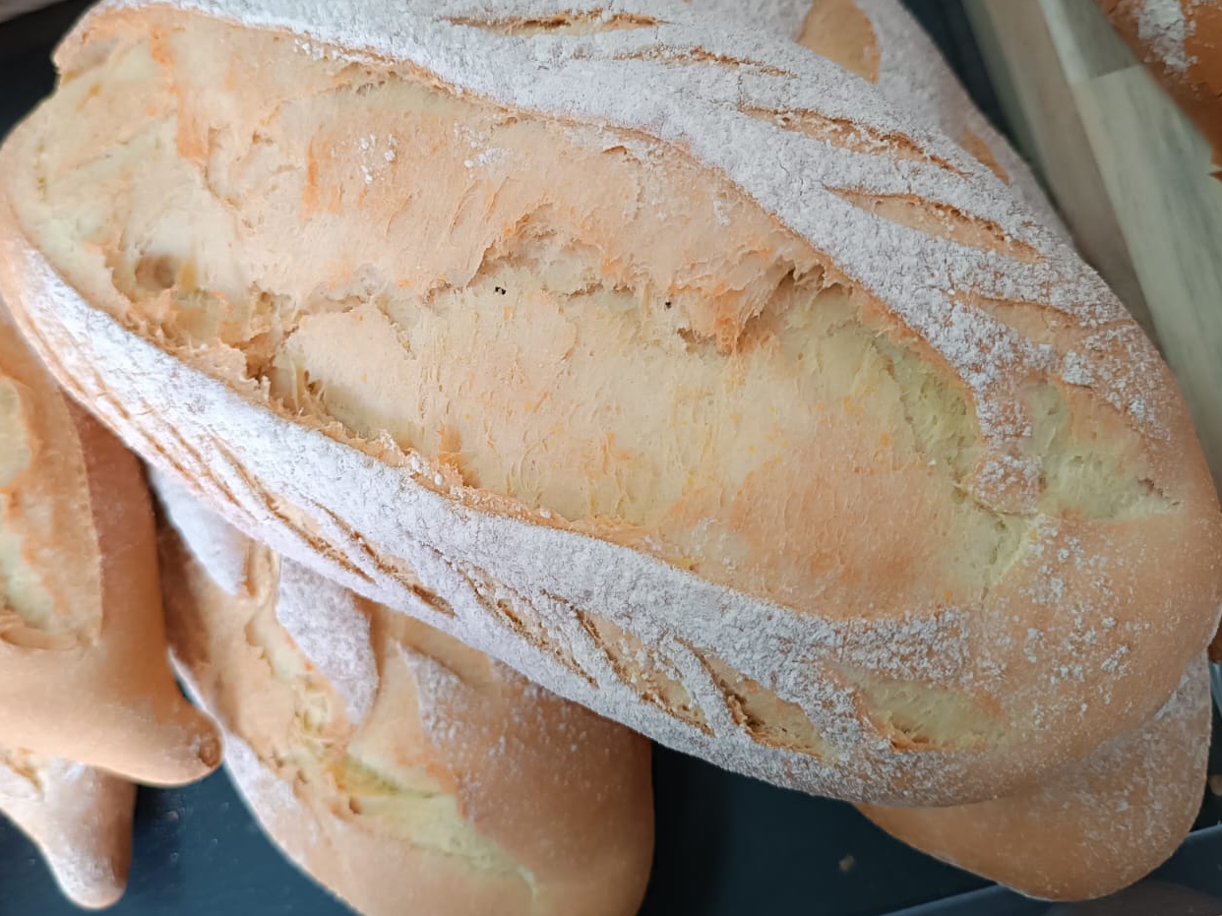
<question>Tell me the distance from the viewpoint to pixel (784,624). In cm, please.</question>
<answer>about 31.6 centimeters</answer>
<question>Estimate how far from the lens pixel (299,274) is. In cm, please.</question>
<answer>about 34.9 centimeters</answer>
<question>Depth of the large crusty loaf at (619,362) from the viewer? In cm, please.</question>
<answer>about 33.0 centimeters</answer>
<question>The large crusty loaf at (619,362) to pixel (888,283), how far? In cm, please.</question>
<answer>about 6.6 centimeters</answer>
